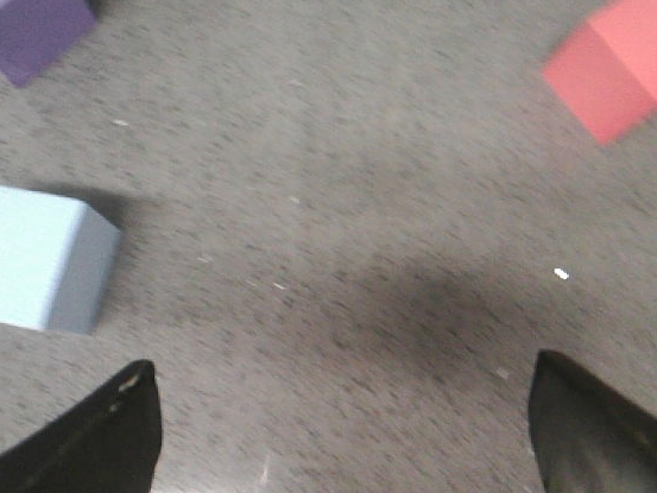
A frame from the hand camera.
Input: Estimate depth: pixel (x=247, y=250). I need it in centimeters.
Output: 32.9 centimeters
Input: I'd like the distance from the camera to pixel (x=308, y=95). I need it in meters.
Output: 0.352 meters
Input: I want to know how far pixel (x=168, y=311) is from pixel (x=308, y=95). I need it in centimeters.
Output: 15.0 centimeters
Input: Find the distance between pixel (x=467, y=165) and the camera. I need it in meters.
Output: 0.350 meters
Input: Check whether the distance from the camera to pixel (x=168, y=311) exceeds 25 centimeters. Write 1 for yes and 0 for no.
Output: 1
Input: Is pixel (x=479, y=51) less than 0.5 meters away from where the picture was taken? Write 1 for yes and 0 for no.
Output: 1
